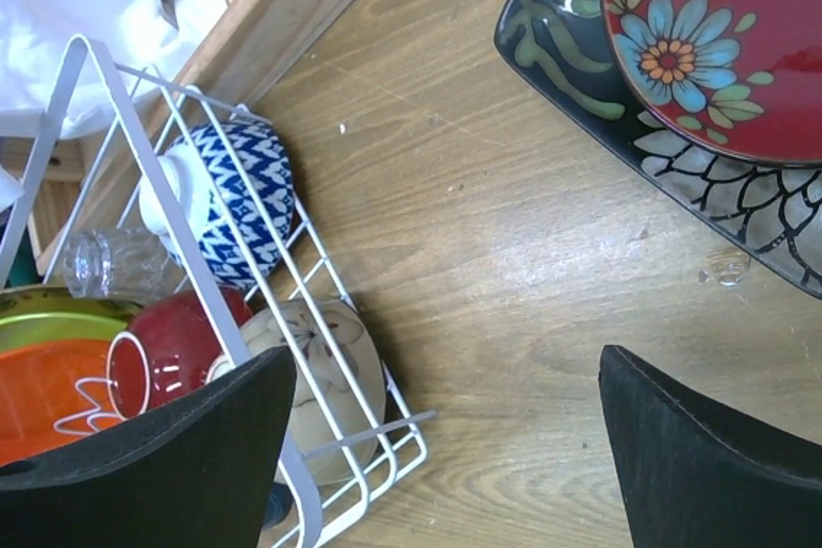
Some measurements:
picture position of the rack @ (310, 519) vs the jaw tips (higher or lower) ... Lower
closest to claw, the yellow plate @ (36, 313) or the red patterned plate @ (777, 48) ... The red patterned plate
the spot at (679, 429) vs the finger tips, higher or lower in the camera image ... Lower
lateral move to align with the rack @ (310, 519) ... 5.4 centimeters left
